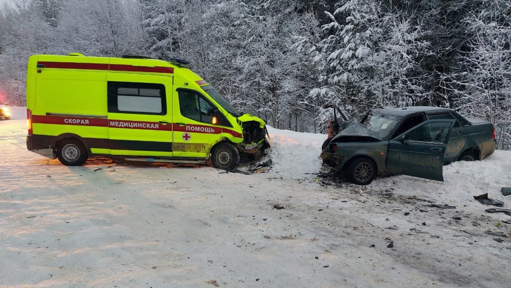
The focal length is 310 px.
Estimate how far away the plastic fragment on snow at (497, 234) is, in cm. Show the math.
Edge pixels: (484, 231), (506, 235)
True size ≈ 35.8 cm
Apparent size = √((506 − 484)² + (235 − 231)²) = 22 px
Depth = focal length × true size ÷ apparent size = 310 × 35.8 ÷ 22 = 504.5 cm
